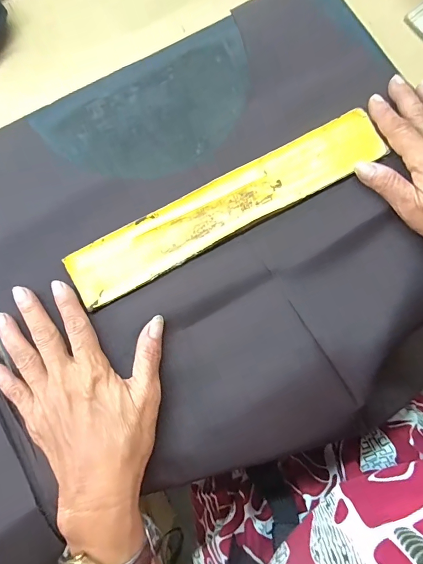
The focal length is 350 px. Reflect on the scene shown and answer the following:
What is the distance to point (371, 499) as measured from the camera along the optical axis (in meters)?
0.210

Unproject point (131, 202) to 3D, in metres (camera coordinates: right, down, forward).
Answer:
(-0.066, -0.065, 0.290)

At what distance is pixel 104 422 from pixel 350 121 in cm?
29.4

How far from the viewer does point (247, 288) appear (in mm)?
272

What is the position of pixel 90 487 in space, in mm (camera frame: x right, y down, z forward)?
(-71, 122, 209)

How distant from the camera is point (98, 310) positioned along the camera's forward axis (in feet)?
0.883

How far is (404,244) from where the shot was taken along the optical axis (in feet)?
0.902

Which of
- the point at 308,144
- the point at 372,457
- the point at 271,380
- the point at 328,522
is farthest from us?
the point at 372,457

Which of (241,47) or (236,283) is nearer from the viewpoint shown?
(236,283)

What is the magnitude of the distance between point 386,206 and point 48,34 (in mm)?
352

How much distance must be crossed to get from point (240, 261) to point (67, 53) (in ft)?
0.896

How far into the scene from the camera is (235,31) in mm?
310

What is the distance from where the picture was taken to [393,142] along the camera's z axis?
0.916 feet

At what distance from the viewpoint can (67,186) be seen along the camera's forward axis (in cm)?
28.8

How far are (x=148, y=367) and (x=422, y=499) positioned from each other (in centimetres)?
17.6

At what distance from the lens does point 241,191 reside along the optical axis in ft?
0.931

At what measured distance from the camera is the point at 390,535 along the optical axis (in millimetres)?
180

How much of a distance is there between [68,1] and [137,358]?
0.352 meters

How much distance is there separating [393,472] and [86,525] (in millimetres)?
188

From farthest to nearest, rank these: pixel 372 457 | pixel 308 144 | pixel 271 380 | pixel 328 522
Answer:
pixel 372 457 > pixel 308 144 > pixel 271 380 > pixel 328 522

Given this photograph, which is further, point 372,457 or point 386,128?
point 372,457

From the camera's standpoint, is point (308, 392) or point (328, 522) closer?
point (328, 522)

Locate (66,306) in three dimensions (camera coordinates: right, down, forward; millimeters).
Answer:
(-106, 18, 259)
